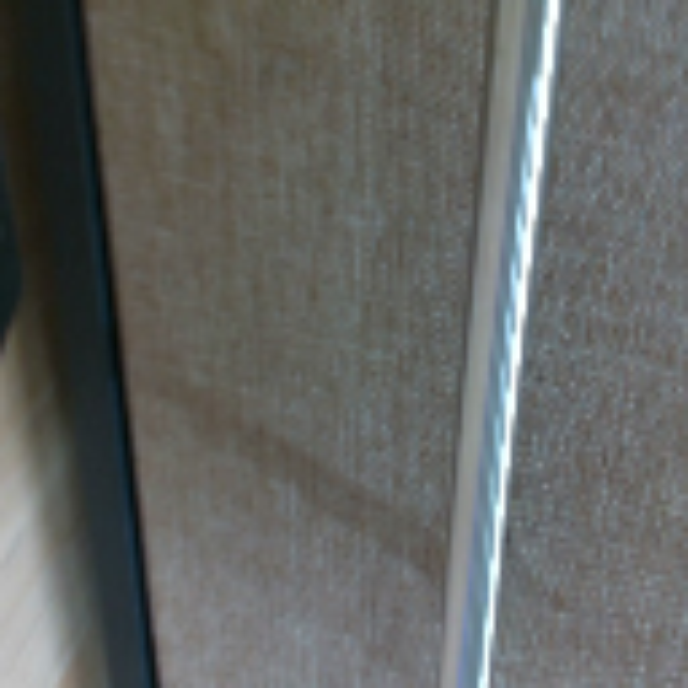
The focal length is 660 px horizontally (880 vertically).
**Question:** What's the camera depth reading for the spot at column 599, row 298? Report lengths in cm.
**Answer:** 14.0

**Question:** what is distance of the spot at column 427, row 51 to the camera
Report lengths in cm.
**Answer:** 13.8

